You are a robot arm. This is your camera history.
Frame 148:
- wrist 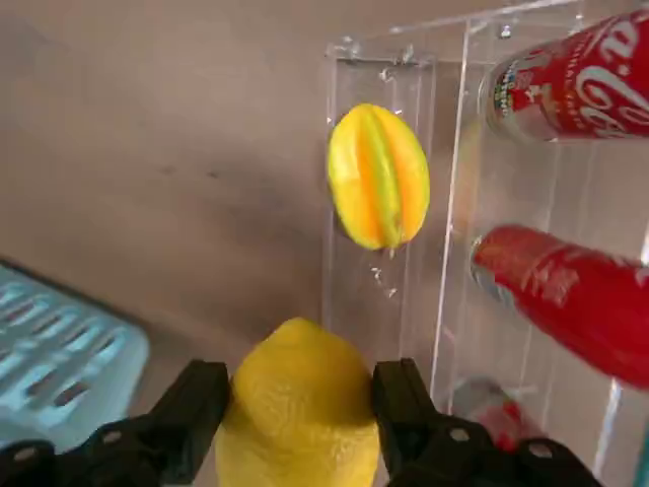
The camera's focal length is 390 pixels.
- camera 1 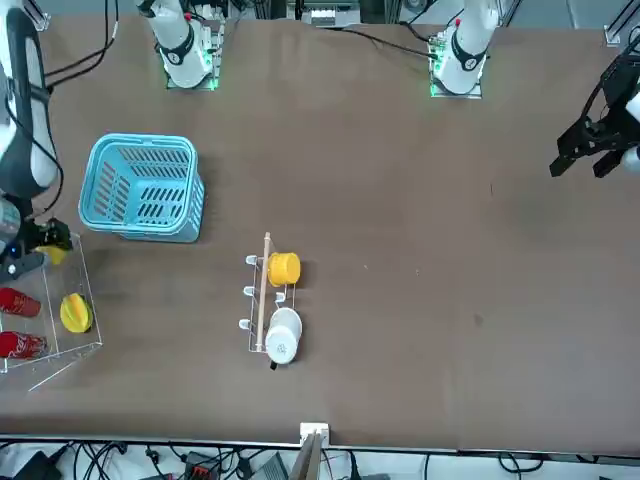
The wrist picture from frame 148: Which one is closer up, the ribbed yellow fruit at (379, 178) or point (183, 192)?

The ribbed yellow fruit at (379, 178) is nearer the lens.

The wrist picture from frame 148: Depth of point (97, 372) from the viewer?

Estimated at 9.1 inches.

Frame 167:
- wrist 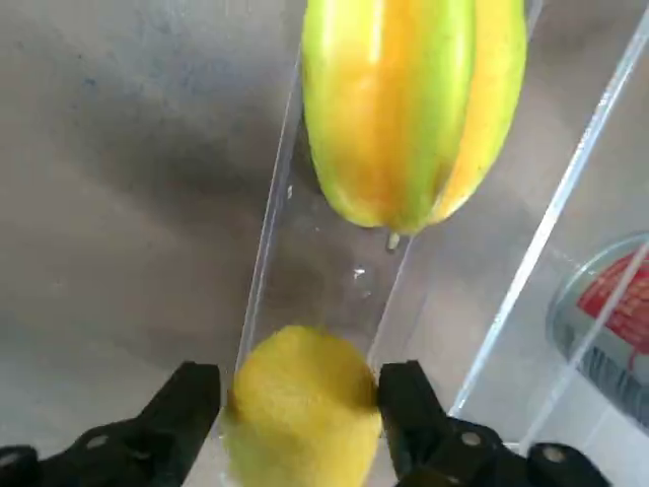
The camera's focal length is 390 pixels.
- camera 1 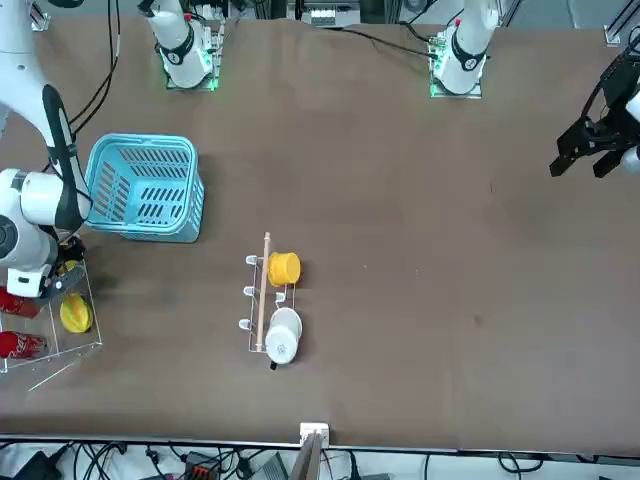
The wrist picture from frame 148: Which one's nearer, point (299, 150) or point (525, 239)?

Point (525, 239) is in front.

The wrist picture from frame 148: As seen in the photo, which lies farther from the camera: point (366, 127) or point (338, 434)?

Point (366, 127) sits farther back.

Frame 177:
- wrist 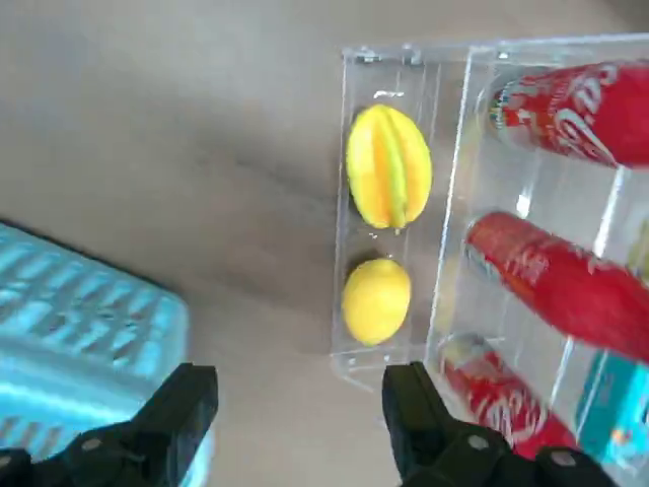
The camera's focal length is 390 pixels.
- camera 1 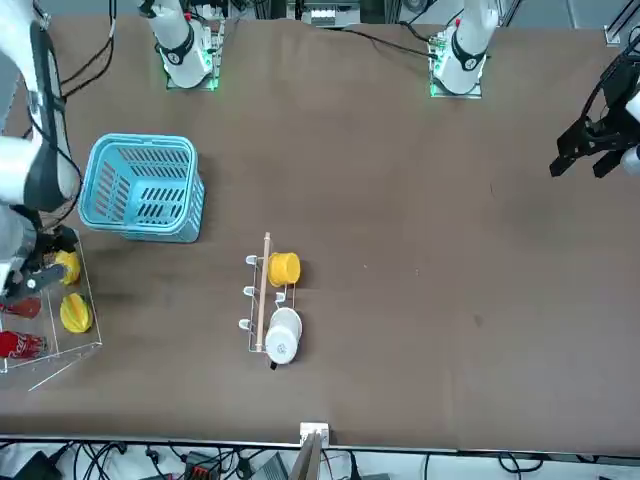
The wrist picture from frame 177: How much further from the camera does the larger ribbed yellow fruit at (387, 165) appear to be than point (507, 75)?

I'd say 1.6 inches.

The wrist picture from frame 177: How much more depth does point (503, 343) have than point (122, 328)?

It's 8.0 inches farther away.

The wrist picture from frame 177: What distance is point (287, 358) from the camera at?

Looks like 16.7 inches.

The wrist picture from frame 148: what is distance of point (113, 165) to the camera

Roughly 11.5 inches from the viewpoint.

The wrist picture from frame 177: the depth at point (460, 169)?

Approximately 15.1 inches.

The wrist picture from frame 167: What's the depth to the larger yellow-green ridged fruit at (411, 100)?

Approximately 4.2 inches.

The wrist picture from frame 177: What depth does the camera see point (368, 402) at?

Somewhere near 18.4 inches.

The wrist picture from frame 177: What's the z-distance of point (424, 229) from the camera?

It's 15.7 inches away.

